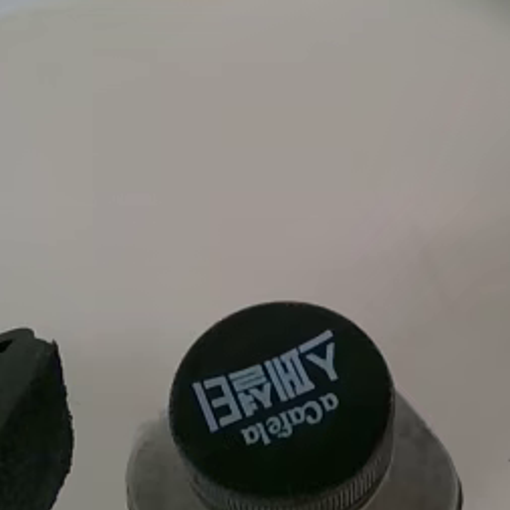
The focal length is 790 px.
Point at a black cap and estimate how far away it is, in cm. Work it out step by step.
Pixel: (281, 390)
Opposite edges: (180, 450), (390, 380)
Apparent size = √((390 - 180)² + (450 - 380)²) = 221 px
Physical size ≈ 3.8 cm
Distance from the camera = focal length × physical size / apparent size = 790 × 3.8 / 221 = 13.6 cm
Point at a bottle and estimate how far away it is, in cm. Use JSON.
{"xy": [295, 498], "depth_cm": 12.9}
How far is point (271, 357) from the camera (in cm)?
14.2
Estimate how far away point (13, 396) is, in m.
0.103
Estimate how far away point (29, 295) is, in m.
0.340
